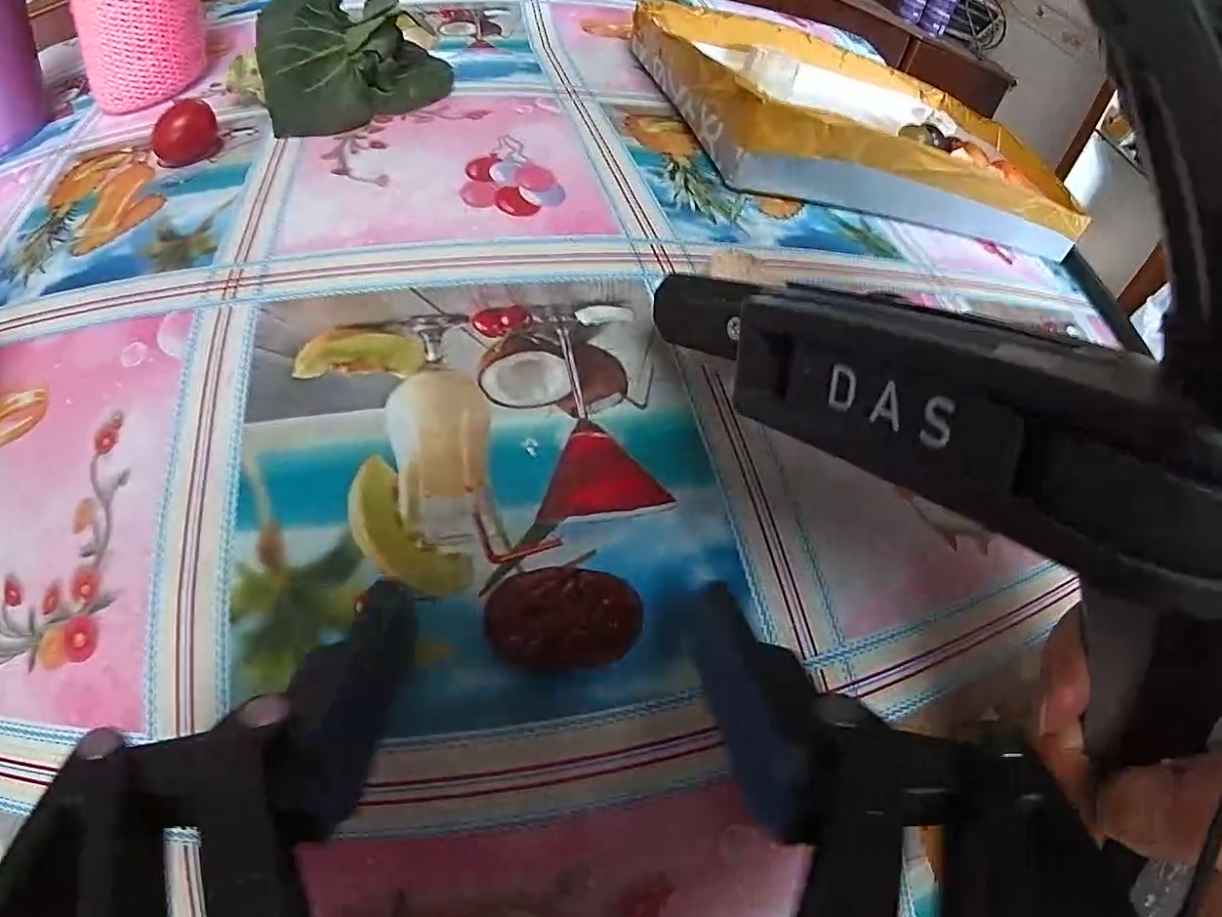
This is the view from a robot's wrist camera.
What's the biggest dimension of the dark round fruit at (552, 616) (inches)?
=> About 1.4 inches.
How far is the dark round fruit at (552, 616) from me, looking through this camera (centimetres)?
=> About 12.8 centimetres.
